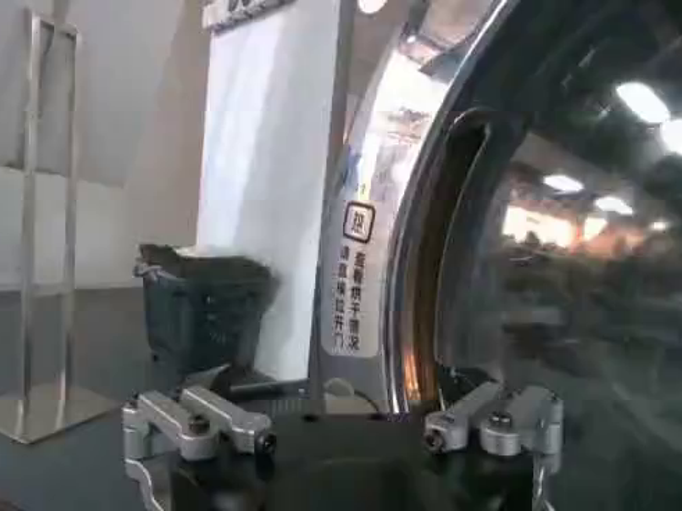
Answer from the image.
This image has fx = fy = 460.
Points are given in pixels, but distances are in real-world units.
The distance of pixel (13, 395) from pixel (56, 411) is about 20.5cm.
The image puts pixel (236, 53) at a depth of 179.5cm.
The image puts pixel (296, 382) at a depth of 103.2cm.
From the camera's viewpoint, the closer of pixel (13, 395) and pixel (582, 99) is pixel (582, 99).
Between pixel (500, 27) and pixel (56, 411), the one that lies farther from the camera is pixel (56, 411).
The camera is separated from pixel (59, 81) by 118.8cm.
